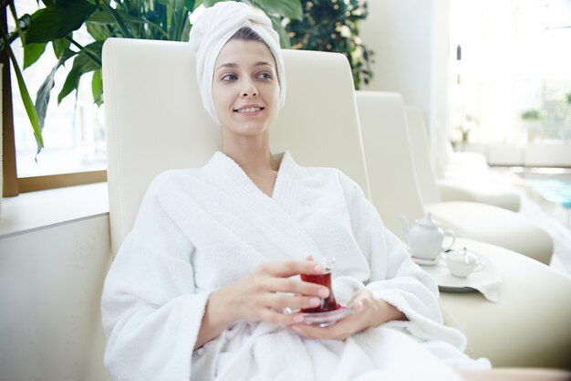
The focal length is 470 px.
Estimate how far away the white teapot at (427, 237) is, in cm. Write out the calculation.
Edges: (403, 237), (454, 237)
Real size ≈ 17.1 cm
Size in pixels = 454 - 403 = 51 px
Depth = focal length · real size / size in pixels = 470 · 17.1 / 51 = 157.6 cm
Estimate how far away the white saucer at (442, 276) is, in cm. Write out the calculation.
Edges: (421, 267), (501, 276)
Real size ≈ 24.6 cm
Size in pixels = √((501 - 421)² + (276 - 267)²) = 81 px
Depth = focal length · real size / size in pixels = 470 · 24.6 / 81 = 142.7 cm
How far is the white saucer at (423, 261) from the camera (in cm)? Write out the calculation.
Edges: (411, 258), (439, 260)
Real size ≈ 9.5 cm
Size in pixels = √((439 - 411)² + (260 - 258)²) = 28 px
Depth = focal length · real size / size in pixels = 470 · 9.5 / 28 = 159.5 cm
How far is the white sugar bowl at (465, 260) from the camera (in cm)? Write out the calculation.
Edges: (448, 270), (477, 255)
Real size ≈ 10.0 cm
Size in pixels = √((477 - 448)² + (270 - 255)²) = 33 px
Depth = focal length · real size / size in pixels = 470 · 10.0 / 33 = 142.4 cm
